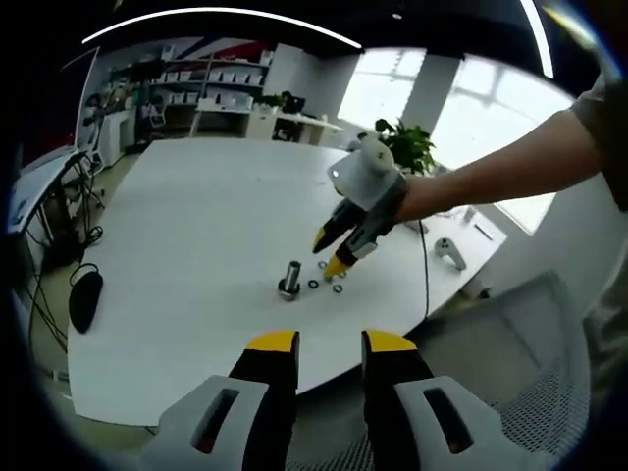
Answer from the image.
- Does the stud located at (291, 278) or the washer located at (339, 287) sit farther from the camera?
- The washer
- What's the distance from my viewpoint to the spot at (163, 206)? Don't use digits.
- Thirty-nine centimetres
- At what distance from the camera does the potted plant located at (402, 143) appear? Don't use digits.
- Ninety-three centimetres
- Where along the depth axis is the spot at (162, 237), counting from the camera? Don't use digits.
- Thirty-two centimetres
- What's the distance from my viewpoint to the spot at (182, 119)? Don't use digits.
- Three hundred forty-seven centimetres
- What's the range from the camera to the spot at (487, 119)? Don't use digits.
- One hundred seventy-three centimetres
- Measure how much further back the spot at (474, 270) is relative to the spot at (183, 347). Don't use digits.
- Forty-one centimetres
